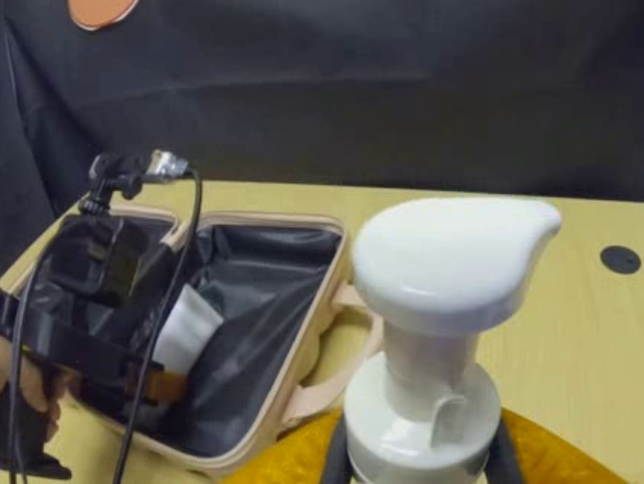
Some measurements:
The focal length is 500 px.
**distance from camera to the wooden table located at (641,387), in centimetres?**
38 cm

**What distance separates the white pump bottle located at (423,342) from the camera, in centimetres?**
9 cm

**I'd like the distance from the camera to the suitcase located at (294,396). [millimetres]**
425 mm

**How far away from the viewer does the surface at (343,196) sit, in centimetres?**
78 cm

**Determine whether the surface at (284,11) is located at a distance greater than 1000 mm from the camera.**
no

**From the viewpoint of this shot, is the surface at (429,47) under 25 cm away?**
no

